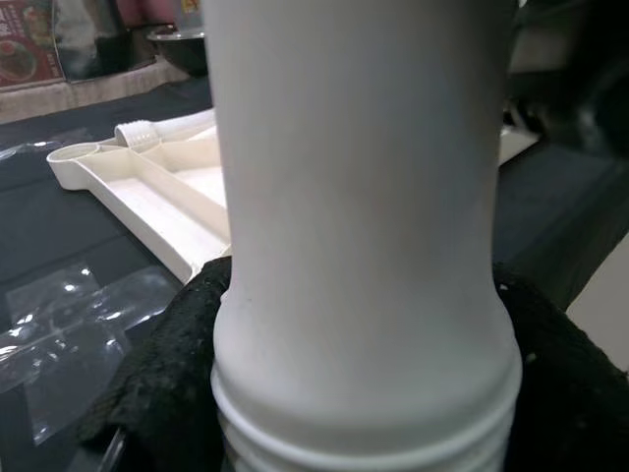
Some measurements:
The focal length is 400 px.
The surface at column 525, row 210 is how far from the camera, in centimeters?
roughly 34.0 cm
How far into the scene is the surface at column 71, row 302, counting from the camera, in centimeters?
roughly 29.3 cm
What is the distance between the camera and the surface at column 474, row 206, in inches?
roughly 2.4 in
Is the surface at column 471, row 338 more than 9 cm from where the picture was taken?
no
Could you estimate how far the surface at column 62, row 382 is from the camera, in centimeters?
roughly 23.5 cm
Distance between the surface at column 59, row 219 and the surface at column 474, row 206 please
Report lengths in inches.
roughly 17.4 in
